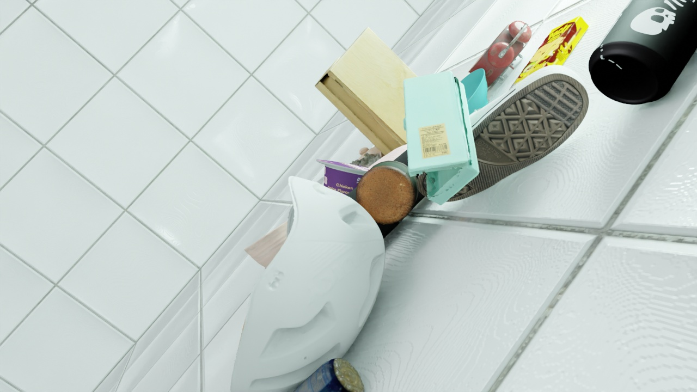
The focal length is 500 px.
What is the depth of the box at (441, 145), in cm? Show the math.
Edge pixels: (427, 75), (447, 200)
Real size across the view ~ 15.4 cm
Apparent size = sqrt((447 - 427)**2 + (200 - 75)**2) = 127 px
Distance = focal length * real size / apparent size = 500 * 15.4 / 127 = 60.6 cm
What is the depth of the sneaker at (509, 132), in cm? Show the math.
Edge pixels: (447, 200), (588, 105)
Real size across the view ~ 22.0 cm
Apparent size = sqrt((588 - 447)**2 + (200 - 105)**2) = 170 px
Distance = focal length * real size / apparent size = 500 * 22.0 / 170 = 64.7 cm
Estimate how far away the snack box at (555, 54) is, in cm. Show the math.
Edge pixels: (514, 83), (582, 17)
Real size across the view ~ 14.8 cm
Apparent size = sqrt((582 - 514)**2 + (83 - 17)**2) = 95 px
Distance = focal length * real size / apparent size = 500 * 14.8 / 95 = 77.9 cm
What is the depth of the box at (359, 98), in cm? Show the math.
Edge pixels: (329, 67), (405, 144)
Real size across the view ~ 22.9 cm
Apparent size = sqrt((405 - 329)**2 + (144 - 67)**2) = 108 px
Distance = focal length * real size / apparent size = 500 * 22.9 / 108 = 106.0 cm
